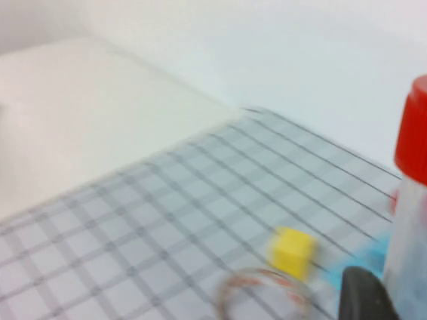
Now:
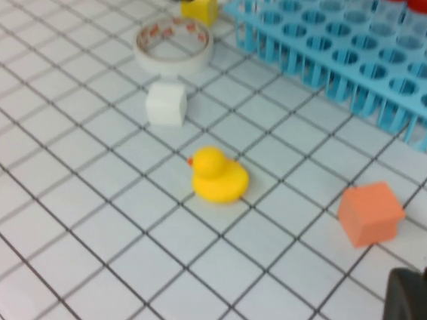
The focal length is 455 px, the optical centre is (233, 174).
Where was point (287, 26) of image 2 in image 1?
hidden
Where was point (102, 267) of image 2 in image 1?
out of view
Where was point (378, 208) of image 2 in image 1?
out of view
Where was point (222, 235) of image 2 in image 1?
out of view
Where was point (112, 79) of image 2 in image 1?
out of view
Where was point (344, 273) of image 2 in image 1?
out of view
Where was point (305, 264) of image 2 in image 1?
out of view
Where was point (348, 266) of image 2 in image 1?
out of view
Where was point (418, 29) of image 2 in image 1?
out of view
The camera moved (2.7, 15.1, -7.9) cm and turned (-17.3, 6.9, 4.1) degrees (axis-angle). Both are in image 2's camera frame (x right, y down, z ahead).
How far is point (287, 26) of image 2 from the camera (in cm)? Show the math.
Match in image 1: hidden, so can't triangulate
Depth ≈ 49.6 cm
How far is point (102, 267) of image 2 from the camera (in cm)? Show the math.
Match in image 1: out of view, so can't triangulate
Depth ≈ 35.6 cm
